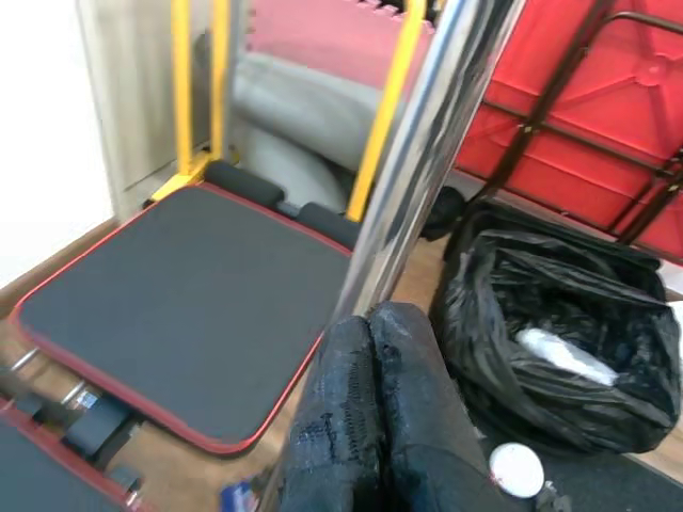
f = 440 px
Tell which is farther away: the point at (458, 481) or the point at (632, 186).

the point at (632, 186)

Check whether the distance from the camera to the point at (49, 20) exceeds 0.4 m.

yes

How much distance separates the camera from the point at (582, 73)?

1.063 m

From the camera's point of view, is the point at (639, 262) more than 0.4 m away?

yes

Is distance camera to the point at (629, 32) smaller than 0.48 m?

no

